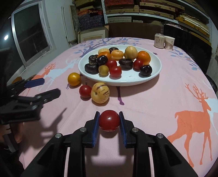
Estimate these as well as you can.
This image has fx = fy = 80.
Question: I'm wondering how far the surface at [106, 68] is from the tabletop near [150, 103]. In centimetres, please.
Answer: 13.4 cm

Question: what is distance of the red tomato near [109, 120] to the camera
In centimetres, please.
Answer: 10.1 cm

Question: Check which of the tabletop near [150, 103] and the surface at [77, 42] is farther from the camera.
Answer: the surface at [77, 42]

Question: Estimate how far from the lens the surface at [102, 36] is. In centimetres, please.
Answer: 115.8 cm

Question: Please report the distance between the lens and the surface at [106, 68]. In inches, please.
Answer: 8.2 in

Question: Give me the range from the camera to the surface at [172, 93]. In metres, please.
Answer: 0.163 m

